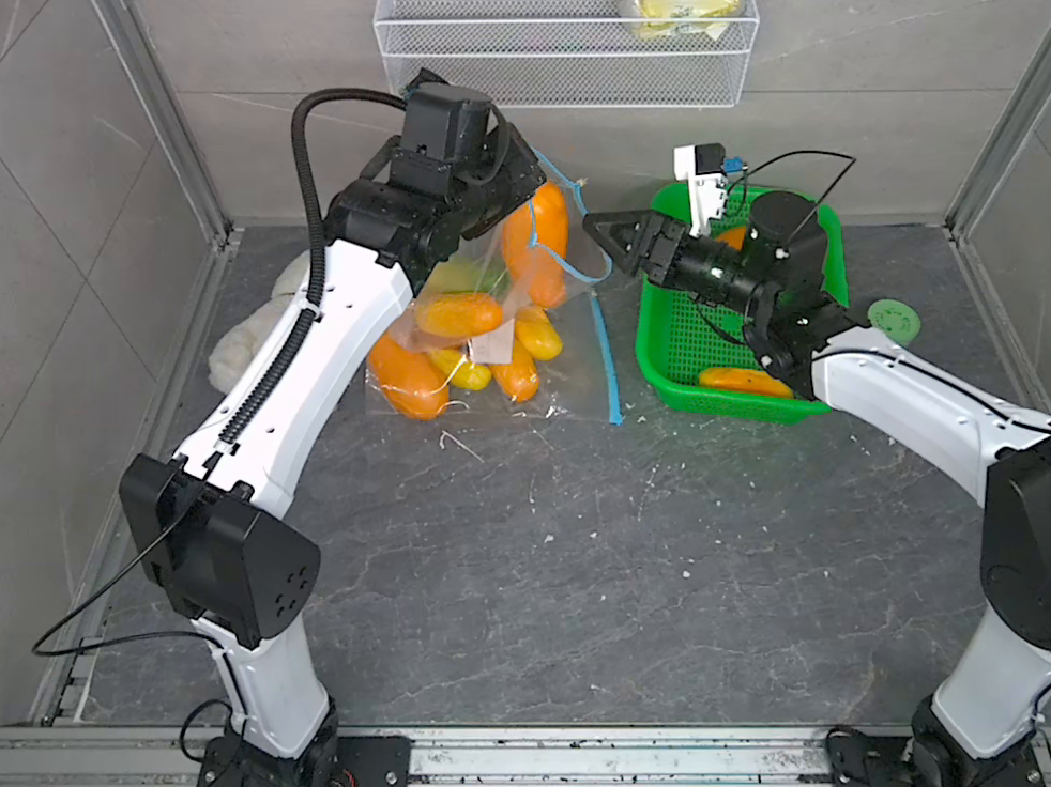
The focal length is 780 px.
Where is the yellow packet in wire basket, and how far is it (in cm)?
(649, 1), 87.1 cm
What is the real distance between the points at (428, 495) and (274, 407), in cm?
49.6
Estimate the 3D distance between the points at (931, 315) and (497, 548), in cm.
71.1
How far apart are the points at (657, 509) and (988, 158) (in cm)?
72.9
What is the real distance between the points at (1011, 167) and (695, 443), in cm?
64.7
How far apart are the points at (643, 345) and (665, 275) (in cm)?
24.8
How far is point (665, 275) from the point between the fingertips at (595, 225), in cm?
10.8
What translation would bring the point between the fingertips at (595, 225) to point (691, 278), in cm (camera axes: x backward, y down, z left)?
6.2, 5.6, -8.8
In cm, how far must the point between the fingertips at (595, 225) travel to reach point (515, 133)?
15.4
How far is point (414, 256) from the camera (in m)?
0.548
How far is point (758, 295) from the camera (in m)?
0.687
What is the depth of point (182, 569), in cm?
49.3
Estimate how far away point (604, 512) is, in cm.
92.7
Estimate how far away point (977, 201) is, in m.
1.214
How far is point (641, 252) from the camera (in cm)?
72.2
